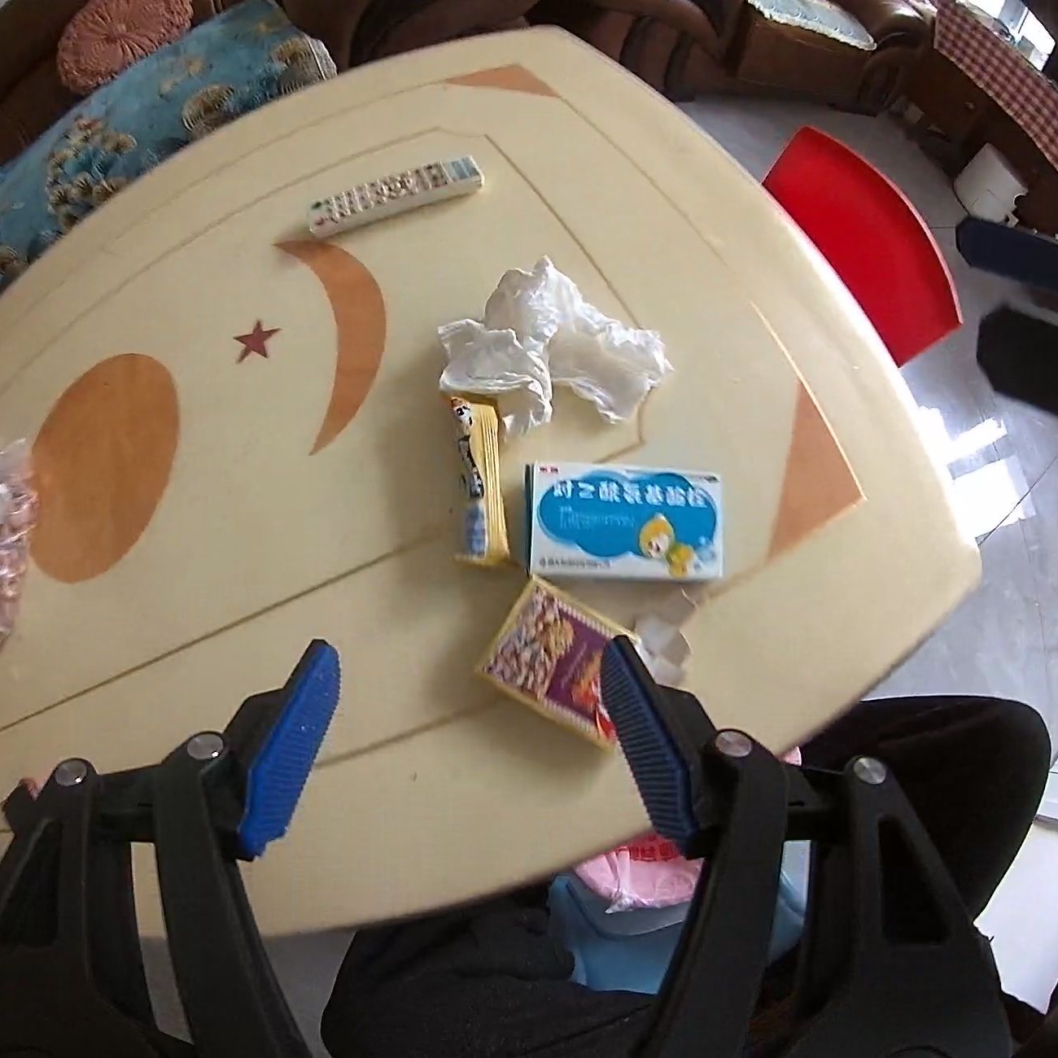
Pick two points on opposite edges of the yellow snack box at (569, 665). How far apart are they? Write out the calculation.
Actual span ≈ 5.9 cm
Edge pixels: (541, 714), (598, 615)
Apparent span = √((598 - 541)² + (714 - 615)²) = 114 px
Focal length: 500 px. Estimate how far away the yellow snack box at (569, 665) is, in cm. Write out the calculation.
Depth = focal length · actual span / apparent span = 500 · 5.9 / 114 = 25.9 cm
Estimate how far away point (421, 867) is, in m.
0.250
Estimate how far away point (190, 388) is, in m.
0.322
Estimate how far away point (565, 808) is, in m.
0.252
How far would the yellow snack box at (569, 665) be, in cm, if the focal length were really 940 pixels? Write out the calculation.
Depth = focal length · actual span / apparent span = 940 · 5.9 / 114 = 48.6 cm
